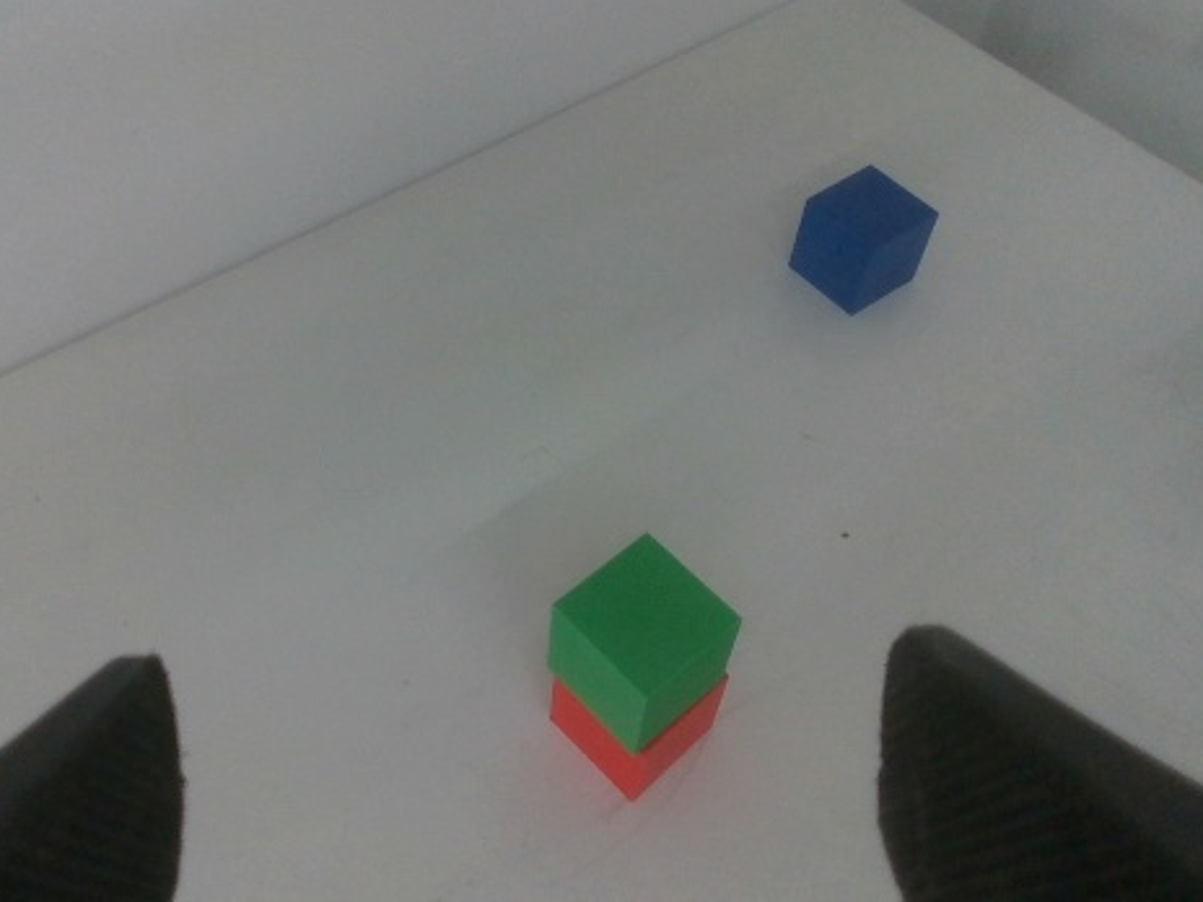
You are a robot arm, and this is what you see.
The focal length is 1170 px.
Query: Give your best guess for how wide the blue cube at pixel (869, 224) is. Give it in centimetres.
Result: Maybe 7.6 cm.
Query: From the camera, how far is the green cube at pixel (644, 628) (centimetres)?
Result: Depth: 40.5 cm.
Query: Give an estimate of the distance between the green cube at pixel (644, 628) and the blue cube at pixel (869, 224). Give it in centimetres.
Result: About 32.6 cm, straight-line.
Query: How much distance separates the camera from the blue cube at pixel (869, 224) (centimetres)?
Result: Depth: 63.3 cm.
